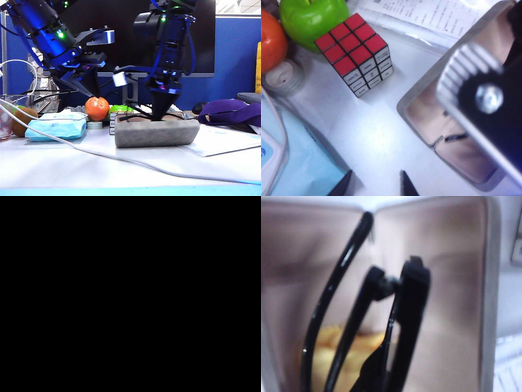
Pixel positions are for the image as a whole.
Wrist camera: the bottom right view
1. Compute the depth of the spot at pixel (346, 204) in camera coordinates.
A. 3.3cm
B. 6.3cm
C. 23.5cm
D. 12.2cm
D
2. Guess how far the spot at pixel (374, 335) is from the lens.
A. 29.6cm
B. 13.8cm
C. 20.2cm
B
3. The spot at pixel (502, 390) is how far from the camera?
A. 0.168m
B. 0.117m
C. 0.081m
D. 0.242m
A
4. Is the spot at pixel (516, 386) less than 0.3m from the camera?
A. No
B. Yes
B
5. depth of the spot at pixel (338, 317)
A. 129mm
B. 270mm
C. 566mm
A
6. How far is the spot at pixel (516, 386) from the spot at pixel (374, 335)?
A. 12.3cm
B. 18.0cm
A
